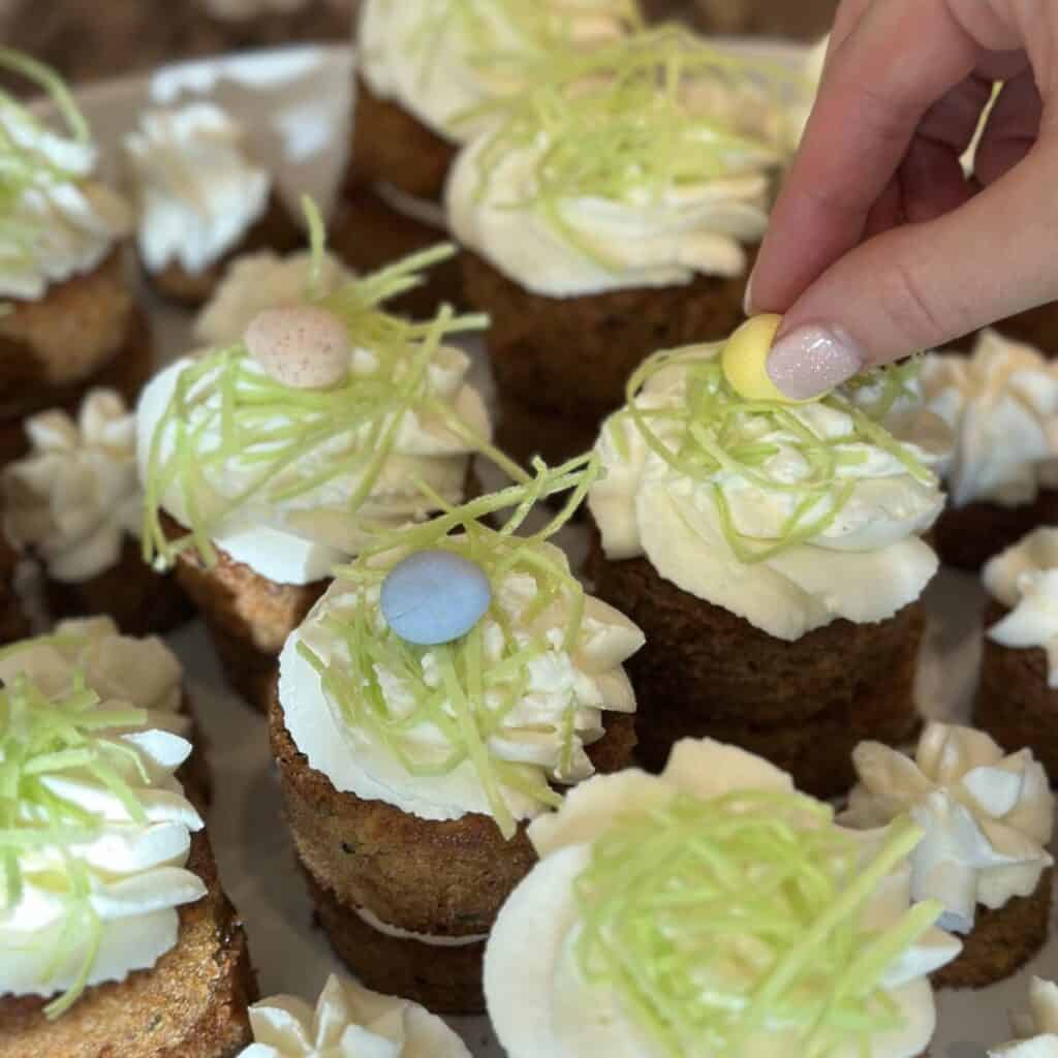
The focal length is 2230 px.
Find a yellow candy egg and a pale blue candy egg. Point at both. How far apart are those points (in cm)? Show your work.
Yellow candy egg: pixel (753, 360), depth ≈ 37.7 cm
Pale blue candy egg: pixel (435, 597), depth ≈ 34.4 cm
Offset across the image ≈ 6.5 cm
Depth offset = 37.7 − 34.4 = 3.3 cm
Straight-line distance = √(offset across the image² + depth offset²) = √(6.5² + 3.3²) = 7.3 cm
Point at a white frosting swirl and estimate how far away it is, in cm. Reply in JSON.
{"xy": [801, 571], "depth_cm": 38.4}
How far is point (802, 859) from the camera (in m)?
0.316
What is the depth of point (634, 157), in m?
0.456
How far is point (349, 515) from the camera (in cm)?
40.4
